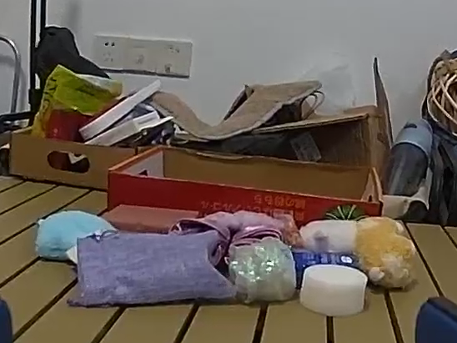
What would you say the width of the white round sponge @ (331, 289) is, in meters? 0.058 m.
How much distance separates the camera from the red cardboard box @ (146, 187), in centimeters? 74.1 cm.
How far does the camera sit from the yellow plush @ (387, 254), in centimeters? 60.1 cm.
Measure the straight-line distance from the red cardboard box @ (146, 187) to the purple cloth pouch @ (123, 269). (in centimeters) 20.9 cm.
